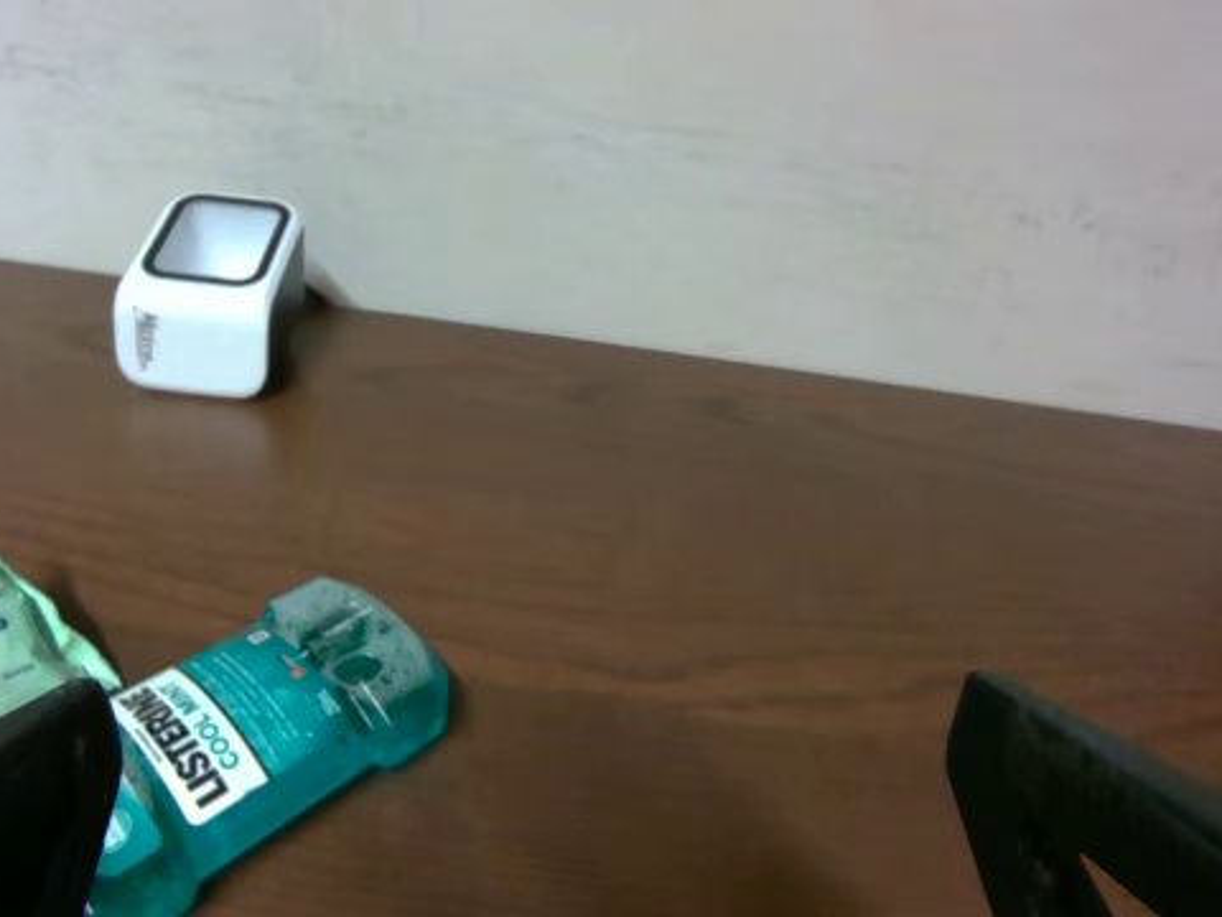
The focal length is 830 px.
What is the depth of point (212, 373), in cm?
47.2
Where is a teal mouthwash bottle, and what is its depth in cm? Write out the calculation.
Location: (306, 704)
Edges: (182, 665), (289, 820)
Size in pixels = √((289 − 182)² + (820 − 665)²) = 188 px
Actual size ≈ 6.2 cm
Distance from the camera = focal length × actual size / size in pixels = 830 × 6.2 / 188 = 27.4 cm
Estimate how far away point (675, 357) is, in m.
0.604
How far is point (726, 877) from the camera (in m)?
0.262
